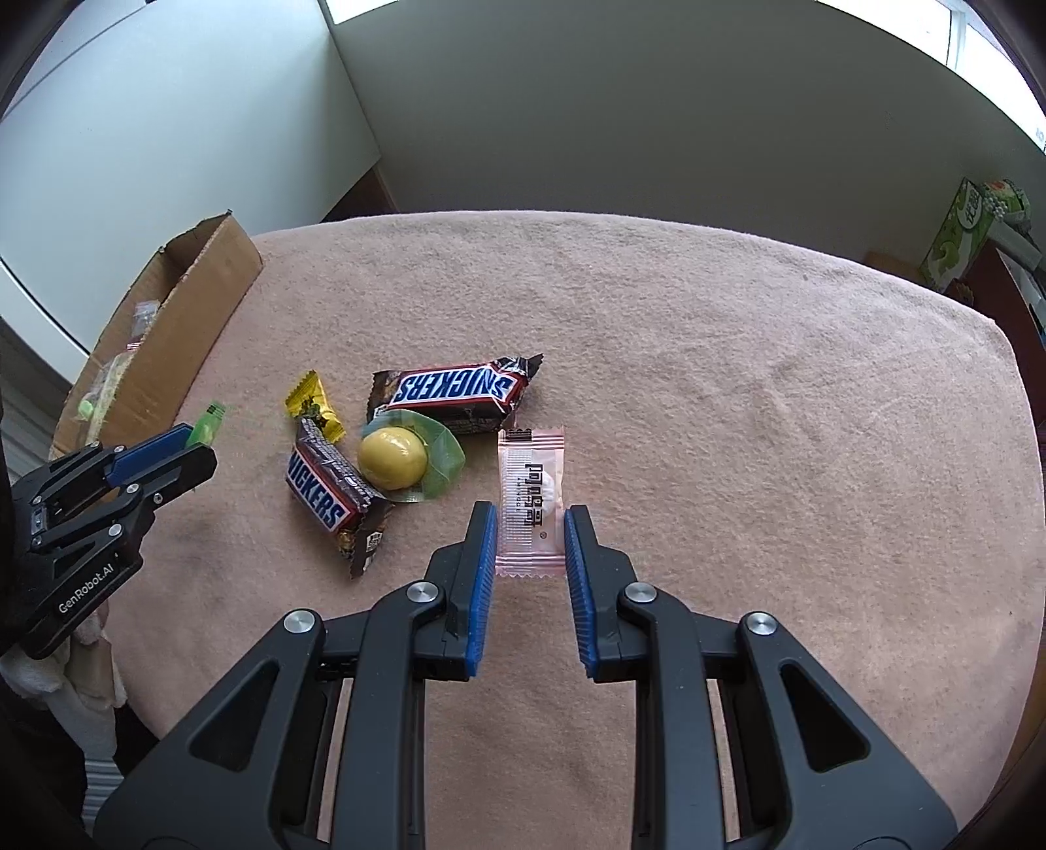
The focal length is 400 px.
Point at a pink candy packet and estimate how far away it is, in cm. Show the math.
Location: (531, 512)
Opposite edges: (529, 429), (530, 577)
Span in the image = sqrt((530 - 529)^2 + (577 - 429)^2) = 148 px
Real span: about 5.0 cm
Depth = focal length * real span / span in the image = 400 * 5.0 / 148 = 13.5 cm
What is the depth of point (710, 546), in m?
0.135
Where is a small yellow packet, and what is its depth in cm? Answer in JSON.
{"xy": [306, 403], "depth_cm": 19.1}
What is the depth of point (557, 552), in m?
0.122
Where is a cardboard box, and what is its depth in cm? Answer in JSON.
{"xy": [197, 278], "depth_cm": 21.7}
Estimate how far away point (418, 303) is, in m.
0.221
